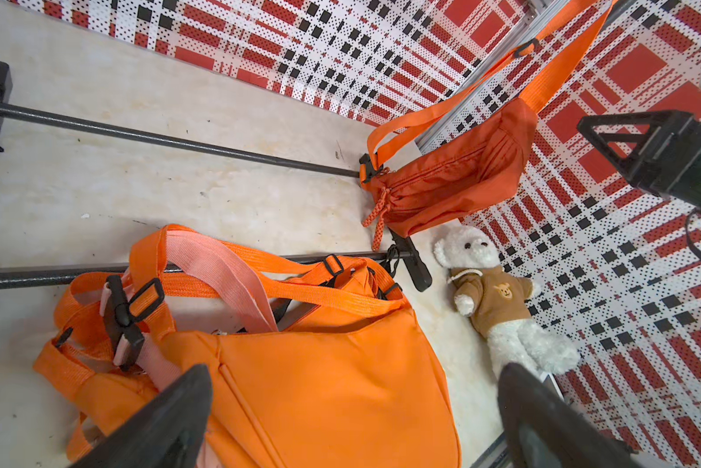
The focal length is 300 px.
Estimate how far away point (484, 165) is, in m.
0.458
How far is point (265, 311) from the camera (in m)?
0.318
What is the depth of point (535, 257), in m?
0.740
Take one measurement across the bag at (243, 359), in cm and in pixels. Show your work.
Physical size: about 37.2 cm
Edges: (59, 333), (447, 389)
Size in the image = sqrt((447 - 59)^2 + (389 - 333)^2) = 392 px
